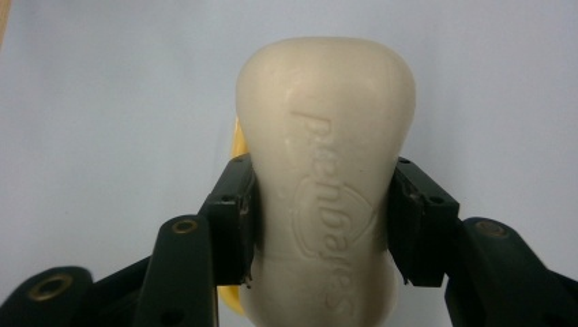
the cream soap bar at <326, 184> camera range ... 68 mm
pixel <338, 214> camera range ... 70 mm
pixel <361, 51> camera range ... 69 mm
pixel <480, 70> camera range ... 222 mm
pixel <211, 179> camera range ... 194 mm
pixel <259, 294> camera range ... 78 mm
